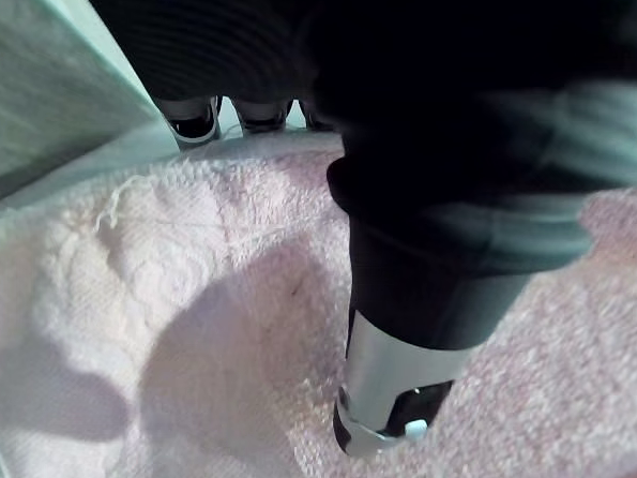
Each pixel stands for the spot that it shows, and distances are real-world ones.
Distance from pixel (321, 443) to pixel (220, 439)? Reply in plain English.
The real-world distance between pixel (220, 439) and pixel (321, 443) is approximately 43 mm.
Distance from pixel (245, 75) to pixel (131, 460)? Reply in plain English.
The real-world distance between pixel (131, 460) and pixel (245, 75) is approximately 145 mm.
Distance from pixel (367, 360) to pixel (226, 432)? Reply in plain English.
The real-world distance between pixel (226, 432) and pixel (367, 360) is approximately 88 mm.
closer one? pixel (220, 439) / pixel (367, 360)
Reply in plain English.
Between pixel (220, 439) and pixel (367, 360), the one that comes first in depth is pixel (367, 360).
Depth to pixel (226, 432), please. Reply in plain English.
The camera sees pixel (226, 432) at a depth of 124 mm.
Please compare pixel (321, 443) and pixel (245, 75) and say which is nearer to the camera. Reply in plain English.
The nearer to the camera, of pixel (321, 443) and pixel (245, 75), is pixel (245, 75).
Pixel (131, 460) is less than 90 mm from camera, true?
no
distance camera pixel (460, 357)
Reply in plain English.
The camera is separated from pixel (460, 357) by 63 mm.
